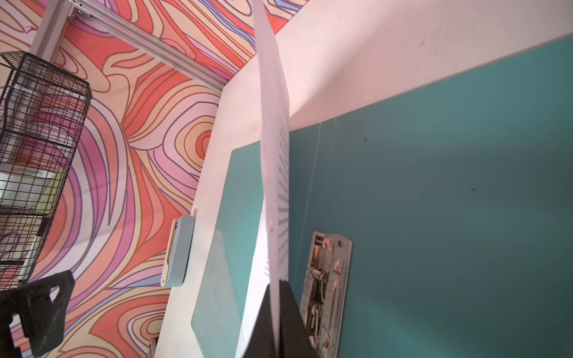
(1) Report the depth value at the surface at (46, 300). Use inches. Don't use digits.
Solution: eight inches
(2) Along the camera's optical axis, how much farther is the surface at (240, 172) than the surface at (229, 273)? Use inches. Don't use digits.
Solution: two inches
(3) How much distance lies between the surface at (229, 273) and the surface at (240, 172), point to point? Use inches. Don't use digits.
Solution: six inches
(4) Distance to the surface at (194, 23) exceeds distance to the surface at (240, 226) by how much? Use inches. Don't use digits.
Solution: six inches
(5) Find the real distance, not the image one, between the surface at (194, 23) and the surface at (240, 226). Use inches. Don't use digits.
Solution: eighteen inches
